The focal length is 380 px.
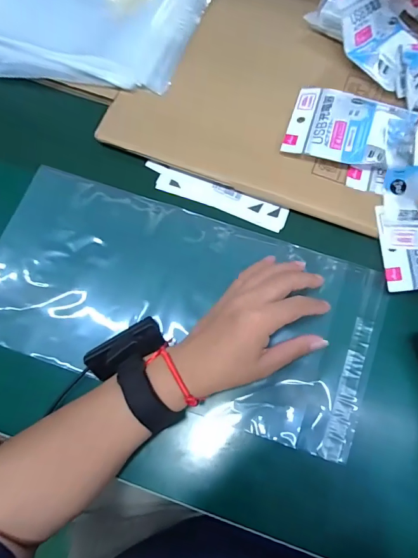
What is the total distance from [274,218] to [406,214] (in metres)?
0.14

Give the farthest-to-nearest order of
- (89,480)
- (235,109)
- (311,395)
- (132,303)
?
1. (235,109)
2. (132,303)
3. (311,395)
4. (89,480)

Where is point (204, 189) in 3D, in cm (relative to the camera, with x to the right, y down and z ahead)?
(-0.3, -9.8, 44.4)

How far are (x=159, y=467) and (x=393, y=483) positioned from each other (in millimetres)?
222

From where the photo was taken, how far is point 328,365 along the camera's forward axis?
0.37 m

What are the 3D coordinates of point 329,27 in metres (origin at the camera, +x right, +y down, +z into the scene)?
(0.149, -0.304, 0.485)

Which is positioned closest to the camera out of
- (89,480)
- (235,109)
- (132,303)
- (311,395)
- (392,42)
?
(89,480)

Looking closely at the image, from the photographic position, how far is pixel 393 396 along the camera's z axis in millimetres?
358

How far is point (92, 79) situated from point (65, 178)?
0.12 m

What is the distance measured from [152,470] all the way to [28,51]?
0.50m

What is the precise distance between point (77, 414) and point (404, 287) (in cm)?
32.6

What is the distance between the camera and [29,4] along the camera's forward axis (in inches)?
21.25

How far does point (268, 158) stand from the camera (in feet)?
2.00

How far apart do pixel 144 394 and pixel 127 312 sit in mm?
111

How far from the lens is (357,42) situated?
465mm

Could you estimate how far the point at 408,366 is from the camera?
1.181ft

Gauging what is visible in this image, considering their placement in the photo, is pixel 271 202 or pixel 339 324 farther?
pixel 271 202

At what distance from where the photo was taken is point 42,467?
12.23 inches

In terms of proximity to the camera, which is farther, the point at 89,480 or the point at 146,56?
the point at 146,56

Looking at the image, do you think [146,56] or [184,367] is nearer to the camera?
[184,367]

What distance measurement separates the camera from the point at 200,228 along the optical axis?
426 millimetres

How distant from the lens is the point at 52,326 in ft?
1.33

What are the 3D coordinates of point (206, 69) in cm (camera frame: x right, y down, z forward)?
(0.0, -28.9, 56.9)
